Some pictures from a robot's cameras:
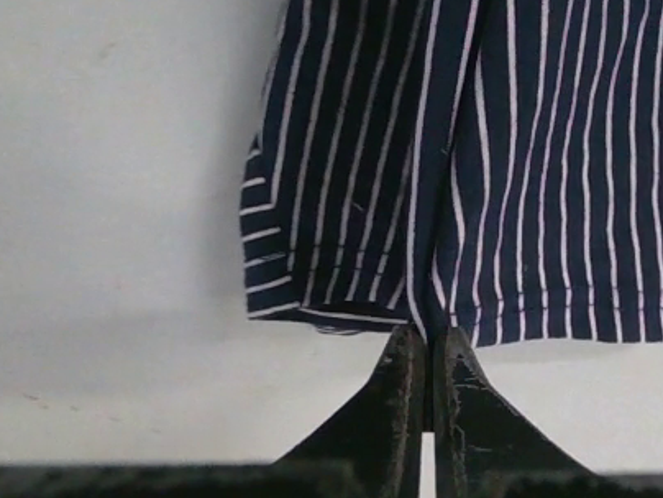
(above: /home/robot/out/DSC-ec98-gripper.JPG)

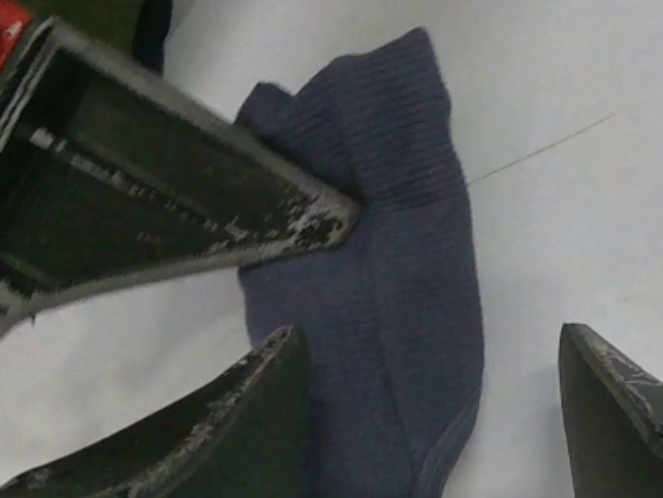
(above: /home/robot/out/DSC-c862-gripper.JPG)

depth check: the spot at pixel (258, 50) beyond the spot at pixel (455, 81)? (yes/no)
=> yes
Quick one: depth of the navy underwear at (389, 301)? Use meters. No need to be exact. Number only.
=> 0.18
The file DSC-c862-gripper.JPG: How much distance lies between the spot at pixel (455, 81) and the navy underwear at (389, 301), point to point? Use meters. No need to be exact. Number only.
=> 0.06
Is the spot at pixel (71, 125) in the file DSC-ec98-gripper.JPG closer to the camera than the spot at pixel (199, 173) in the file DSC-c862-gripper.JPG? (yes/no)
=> no
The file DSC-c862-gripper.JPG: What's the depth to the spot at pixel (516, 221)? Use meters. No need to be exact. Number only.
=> 0.18
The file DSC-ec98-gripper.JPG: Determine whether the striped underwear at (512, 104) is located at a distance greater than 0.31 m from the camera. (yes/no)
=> no
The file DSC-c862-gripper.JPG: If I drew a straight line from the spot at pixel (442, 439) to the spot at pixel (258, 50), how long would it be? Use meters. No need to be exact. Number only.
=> 0.16
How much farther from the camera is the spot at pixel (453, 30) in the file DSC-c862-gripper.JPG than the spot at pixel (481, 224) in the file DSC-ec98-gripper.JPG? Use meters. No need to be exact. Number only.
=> 0.03
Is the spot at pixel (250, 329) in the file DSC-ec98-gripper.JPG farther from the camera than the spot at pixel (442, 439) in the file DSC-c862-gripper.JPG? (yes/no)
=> yes
